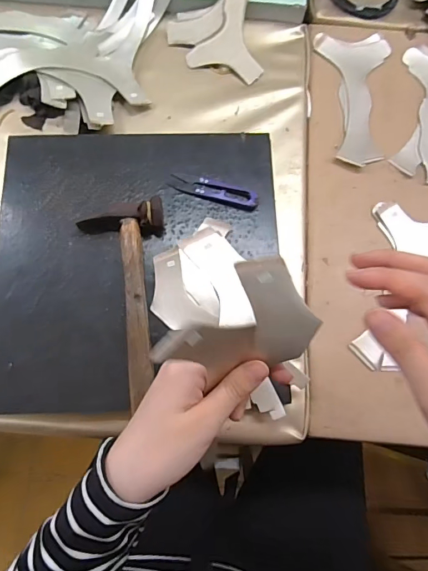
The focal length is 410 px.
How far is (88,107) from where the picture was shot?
1.521 feet

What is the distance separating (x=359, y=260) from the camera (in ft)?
0.871

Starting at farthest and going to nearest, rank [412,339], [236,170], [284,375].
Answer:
[236,170]
[284,375]
[412,339]

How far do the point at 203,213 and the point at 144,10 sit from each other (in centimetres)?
28.1

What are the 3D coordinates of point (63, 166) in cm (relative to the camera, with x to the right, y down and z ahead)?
(-16.6, -13.2, 44.6)

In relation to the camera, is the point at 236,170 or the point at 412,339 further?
the point at 236,170

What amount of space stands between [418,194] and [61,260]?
41.3 centimetres

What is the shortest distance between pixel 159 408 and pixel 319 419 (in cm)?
23.3

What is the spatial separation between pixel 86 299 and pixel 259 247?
0.615 feet

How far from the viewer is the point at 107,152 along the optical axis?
0.457 m

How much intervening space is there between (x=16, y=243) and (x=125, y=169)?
5.57 inches

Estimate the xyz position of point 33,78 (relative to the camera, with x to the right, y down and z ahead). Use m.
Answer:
(-0.210, -0.240, 0.465)

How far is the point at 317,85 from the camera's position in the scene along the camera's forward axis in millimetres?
525

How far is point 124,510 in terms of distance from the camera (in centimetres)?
25.1

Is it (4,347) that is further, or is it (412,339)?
(4,347)

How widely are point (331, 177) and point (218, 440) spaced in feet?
1.056

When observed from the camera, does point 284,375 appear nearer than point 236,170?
Yes

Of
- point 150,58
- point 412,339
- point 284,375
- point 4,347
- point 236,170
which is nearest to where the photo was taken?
point 412,339

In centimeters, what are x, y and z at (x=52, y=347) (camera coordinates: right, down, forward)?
(-16.1, 6.2, 40.4)

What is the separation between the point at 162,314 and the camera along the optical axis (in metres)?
0.413

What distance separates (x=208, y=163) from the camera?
45.9cm

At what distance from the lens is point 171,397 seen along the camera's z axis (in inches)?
10.25

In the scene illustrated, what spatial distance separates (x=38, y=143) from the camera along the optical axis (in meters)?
0.449
